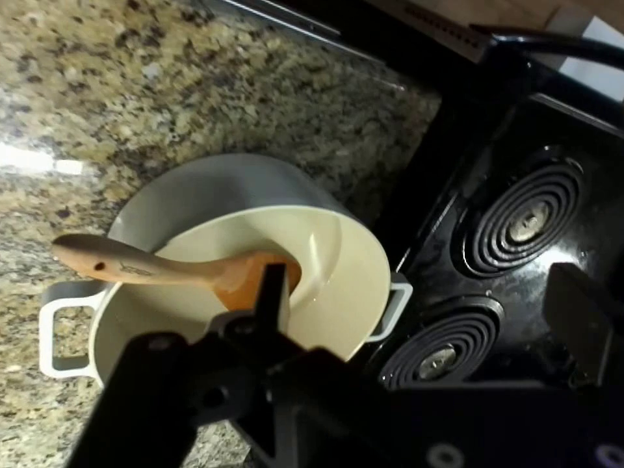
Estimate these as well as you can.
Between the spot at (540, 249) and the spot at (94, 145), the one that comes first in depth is the spot at (94, 145).
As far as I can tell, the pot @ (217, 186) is 35 centimetres from the camera.
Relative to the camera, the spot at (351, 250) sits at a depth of 46 centimetres.
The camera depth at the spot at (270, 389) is 10 centimetres.
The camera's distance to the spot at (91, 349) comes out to 34 centimetres.
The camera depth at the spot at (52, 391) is 51 centimetres.
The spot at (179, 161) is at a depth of 40 centimetres.
